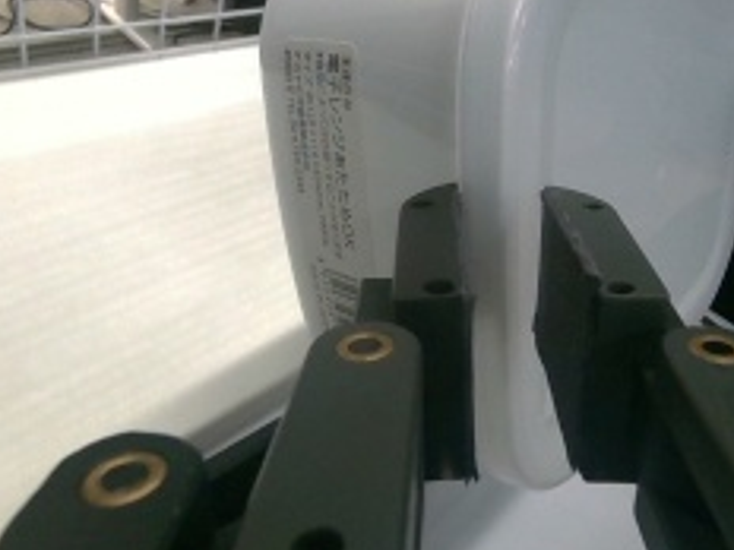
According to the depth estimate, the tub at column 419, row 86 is 5.2 inches from the camera.
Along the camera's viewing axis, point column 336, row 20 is 5.9 inches out.
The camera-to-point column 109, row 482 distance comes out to 2.5 inches.
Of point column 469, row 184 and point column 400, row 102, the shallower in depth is point column 469, row 184.
